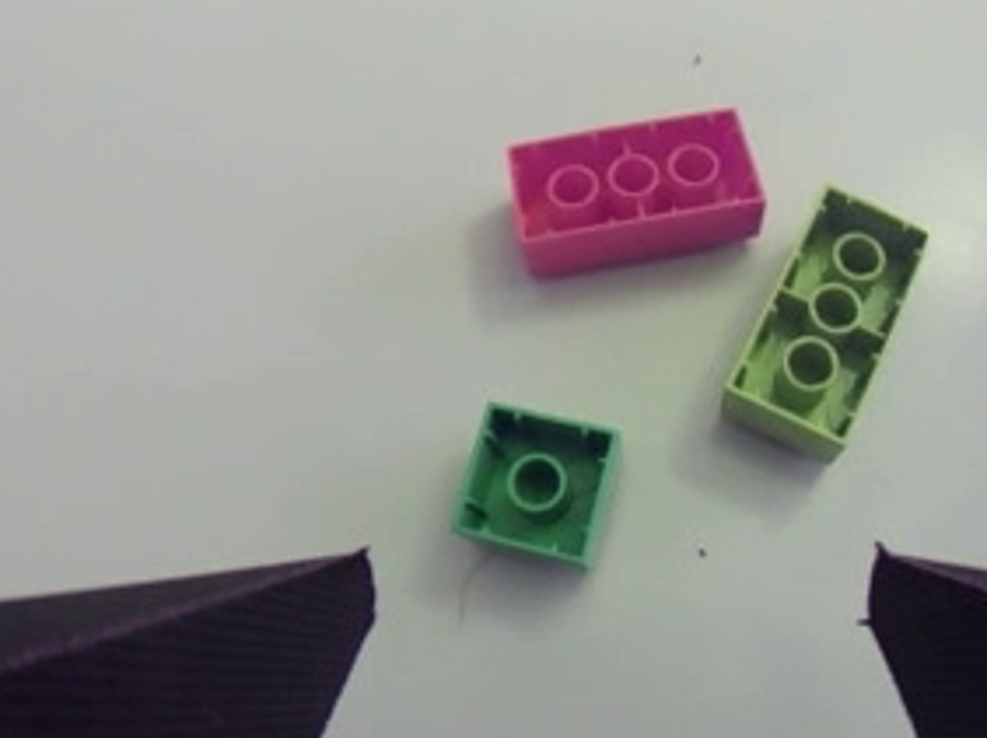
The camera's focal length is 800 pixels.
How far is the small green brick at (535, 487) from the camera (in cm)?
18.8
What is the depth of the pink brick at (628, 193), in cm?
21.2
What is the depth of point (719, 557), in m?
0.19
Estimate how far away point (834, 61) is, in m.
0.24
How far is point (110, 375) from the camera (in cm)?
21.6
